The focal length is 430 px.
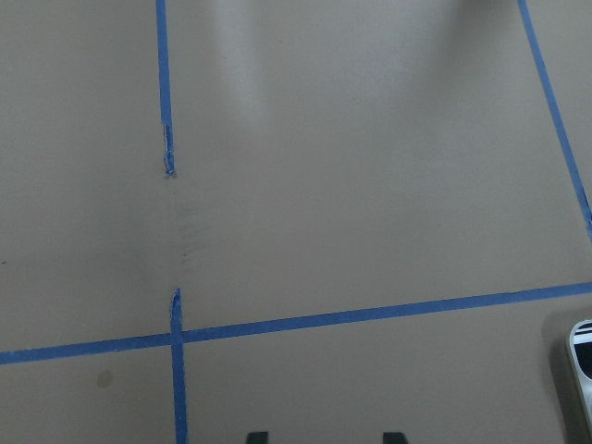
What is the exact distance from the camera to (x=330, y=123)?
1.401 feet

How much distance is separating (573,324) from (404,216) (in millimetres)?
180

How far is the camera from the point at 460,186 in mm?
419

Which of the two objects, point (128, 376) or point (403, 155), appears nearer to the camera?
point (128, 376)

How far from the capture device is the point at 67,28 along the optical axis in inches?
17.12

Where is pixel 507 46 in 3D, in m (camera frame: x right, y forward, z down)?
(0.230, 0.465, -0.193)

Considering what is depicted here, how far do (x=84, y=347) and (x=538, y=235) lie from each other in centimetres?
42.3

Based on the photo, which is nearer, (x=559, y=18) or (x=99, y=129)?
(x=99, y=129)

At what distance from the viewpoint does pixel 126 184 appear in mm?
397

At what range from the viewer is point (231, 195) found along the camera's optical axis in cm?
40.1

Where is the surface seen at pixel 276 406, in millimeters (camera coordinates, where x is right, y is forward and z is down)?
(-16, 356, 152)

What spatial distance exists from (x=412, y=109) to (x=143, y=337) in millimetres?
334

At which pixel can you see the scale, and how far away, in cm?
(581, 370), 36.0 cm

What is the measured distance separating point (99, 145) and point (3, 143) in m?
0.088

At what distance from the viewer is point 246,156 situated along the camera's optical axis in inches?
16.22

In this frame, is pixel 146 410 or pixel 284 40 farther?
pixel 284 40

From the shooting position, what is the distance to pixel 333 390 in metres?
0.362

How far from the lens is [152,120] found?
415 millimetres
